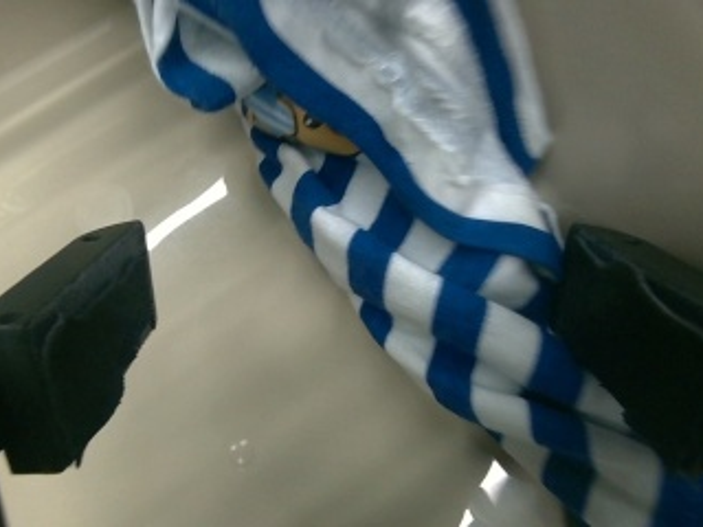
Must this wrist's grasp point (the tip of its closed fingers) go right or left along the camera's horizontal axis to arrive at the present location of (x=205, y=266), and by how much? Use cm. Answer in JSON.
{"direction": "left", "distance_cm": 4.3}

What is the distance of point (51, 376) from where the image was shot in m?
0.060

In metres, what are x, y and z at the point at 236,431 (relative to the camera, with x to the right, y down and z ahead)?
(-0.030, 0.044, 0.122)

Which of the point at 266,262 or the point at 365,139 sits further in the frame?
the point at 266,262

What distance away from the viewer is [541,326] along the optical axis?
9.4cm

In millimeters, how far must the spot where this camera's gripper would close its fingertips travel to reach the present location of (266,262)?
31

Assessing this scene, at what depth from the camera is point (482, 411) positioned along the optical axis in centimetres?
9.7

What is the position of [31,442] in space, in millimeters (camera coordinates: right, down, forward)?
(-43, 24, 61)

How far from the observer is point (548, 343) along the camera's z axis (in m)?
0.090

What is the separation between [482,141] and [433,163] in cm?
1.0

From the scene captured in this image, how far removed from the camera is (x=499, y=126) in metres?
0.088

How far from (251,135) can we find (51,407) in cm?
8.7

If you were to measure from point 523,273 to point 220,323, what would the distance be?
0.077 m

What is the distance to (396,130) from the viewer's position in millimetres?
88

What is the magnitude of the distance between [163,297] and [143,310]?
4.3 cm

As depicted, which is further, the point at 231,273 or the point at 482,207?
the point at 231,273

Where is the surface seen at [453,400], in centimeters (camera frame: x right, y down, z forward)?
(2.0, 2.7, 9.7)

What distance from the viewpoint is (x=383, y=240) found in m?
0.105

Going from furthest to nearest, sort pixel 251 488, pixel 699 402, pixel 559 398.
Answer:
1. pixel 251 488
2. pixel 559 398
3. pixel 699 402

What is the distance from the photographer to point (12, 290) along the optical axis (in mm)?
66

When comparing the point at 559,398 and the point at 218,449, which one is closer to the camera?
the point at 559,398

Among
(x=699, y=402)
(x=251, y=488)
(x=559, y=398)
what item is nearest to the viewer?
(x=699, y=402)

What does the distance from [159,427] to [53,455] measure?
0.064 m

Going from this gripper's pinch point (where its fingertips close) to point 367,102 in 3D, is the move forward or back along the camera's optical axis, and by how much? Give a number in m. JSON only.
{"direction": "back", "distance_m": 0.025}

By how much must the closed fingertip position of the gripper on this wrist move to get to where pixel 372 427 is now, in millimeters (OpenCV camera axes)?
(3, 41, 12)

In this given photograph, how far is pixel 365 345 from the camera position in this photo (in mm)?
128

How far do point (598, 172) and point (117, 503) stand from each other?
0.436 ft
